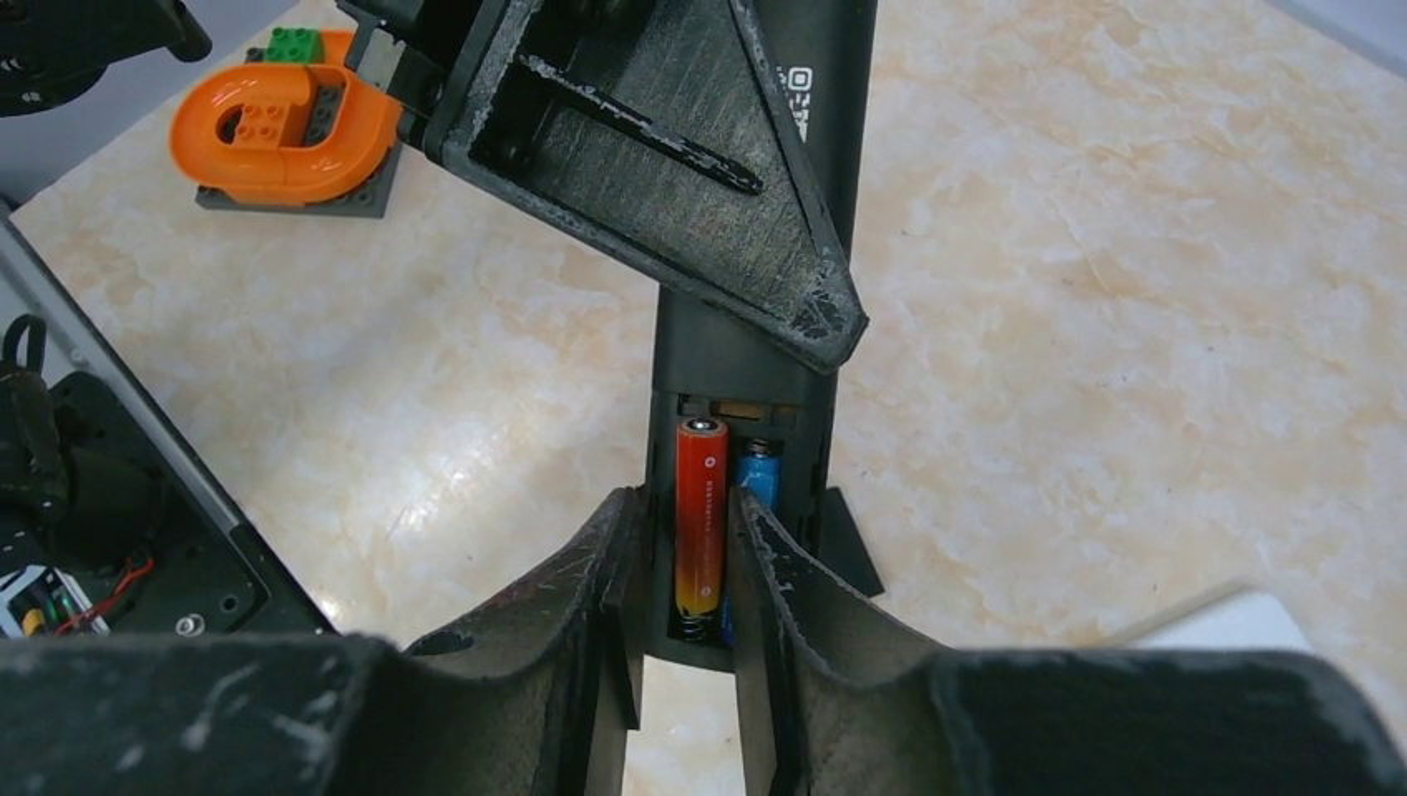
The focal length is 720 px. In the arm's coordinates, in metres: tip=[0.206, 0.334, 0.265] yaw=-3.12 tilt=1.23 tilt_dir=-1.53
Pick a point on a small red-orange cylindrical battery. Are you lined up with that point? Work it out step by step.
Small red-orange cylindrical battery: pixel (701, 443)
Spot straight below the gripper: (684, 501)
Gap right in the image ≈ 0.004 m
Gap up in the image ≈ 0.009 m
Image right, in the arm's axes = (cos(yaw), sin(yaw)) = (cos(-3.12), sin(-3.12)) = (-1.000, -0.022)
Image up, in the arm's axes = (-sin(yaw), cos(yaw)) = (0.022, -1.000)
Move = gap right · image right + gap up · image up = 0.004 · (-1.000, -0.022) + 0.009 · (0.022, -1.000) = (-0.004, -0.009) m
Target = tip + move = (0.206, 0.334) + (-0.004, -0.009) = (0.202, 0.325) m
Distance to move = √((-0.004)² + (-0.009)²) = 0.010 m
Lined up (within 0.02 m)? 0.010 < 0.02, so yes
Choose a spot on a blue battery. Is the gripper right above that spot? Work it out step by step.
Blue battery: pixel (759, 463)
Spot straight below the gripper: (684, 501)
Gap right in the image ≈ 0.016 m
Gap up in the image ≈ 0.008 m
Image right, in the arm's axes = (cos(yaw), sin(yaw)) = (cos(-3.12), sin(-3.12)) = (-1.000, -0.022)
Image up, in the arm's axes = (-sin(yaw), cos(yaw)) = (0.022, -1.000)
Move = gap right · image right + gap up · image up = 0.016 · (-1.000, -0.022) + 0.008 · (0.022, -1.000) = (-0.016, -0.008) m
Target = tip + move = (0.206, 0.334) + (-0.016, -0.008) = (0.190, 0.326) m
Distance to move = √((-0.016)² + (-0.008)²) = 0.018 m
Lined up (within 0.02 m)? 0.018 < 0.02, so yes
